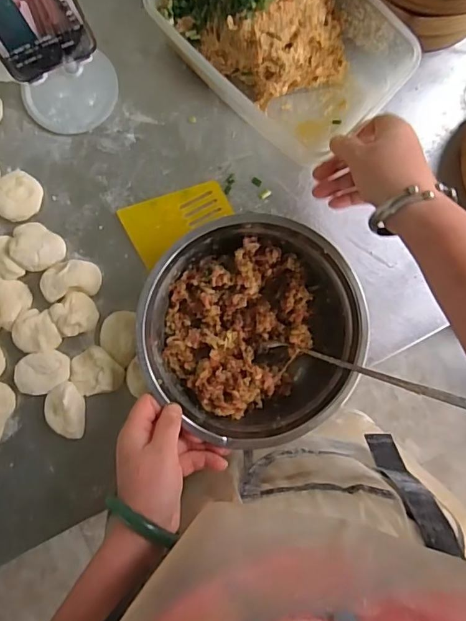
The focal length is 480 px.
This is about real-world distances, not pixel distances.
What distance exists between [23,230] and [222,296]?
20.3cm

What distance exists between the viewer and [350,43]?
47.2 cm

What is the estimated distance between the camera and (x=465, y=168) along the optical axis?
48.8 cm

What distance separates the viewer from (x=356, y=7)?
0.433 metres

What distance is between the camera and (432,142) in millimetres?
495

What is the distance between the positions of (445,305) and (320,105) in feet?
0.833

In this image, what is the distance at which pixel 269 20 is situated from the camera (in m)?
0.403

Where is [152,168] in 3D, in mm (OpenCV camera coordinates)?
(-83, -147, 485)

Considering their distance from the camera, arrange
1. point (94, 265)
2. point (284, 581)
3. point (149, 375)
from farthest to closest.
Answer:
1. point (94, 265)
2. point (149, 375)
3. point (284, 581)

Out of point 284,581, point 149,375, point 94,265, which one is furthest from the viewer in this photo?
point 94,265

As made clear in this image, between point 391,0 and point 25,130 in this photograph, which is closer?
point 391,0

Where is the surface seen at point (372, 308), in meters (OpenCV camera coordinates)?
(0.143, -0.003, 0.498)

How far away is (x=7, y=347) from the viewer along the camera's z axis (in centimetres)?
47.6

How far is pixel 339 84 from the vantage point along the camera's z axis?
1.577ft

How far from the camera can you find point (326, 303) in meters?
0.471

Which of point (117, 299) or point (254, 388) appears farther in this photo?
point (117, 299)

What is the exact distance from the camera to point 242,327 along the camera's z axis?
45.9cm

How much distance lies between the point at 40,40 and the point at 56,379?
0.296 metres

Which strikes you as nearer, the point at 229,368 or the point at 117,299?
the point at 229,368

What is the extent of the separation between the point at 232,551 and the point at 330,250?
25.7cm

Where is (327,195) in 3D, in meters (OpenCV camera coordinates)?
(0.085, -0.105, 0.431)

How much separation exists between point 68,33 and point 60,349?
0.282m
